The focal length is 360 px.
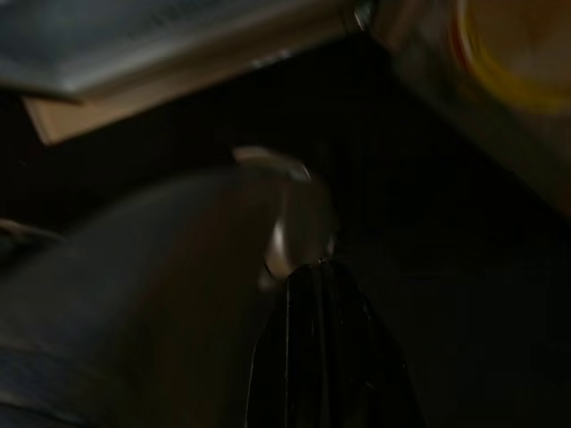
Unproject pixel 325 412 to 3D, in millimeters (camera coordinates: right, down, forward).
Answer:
(7, 37, 66)

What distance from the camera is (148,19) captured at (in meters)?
0.48

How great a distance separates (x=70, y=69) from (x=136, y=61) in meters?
0.09

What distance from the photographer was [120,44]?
19.83 inches

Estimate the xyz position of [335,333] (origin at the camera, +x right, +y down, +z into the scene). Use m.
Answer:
(0.010, 0.026, 0.075)

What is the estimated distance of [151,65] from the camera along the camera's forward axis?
576 mm

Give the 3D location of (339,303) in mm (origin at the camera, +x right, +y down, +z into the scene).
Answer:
(12, 21, 82)

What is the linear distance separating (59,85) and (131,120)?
4.37 inches

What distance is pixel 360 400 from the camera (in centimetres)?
6.4

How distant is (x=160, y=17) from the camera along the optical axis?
47.8cm

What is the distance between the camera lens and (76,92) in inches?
23.32

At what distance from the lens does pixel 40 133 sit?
63.0cm

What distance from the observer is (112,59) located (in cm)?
51.7

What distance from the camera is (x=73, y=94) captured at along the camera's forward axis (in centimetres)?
59.6
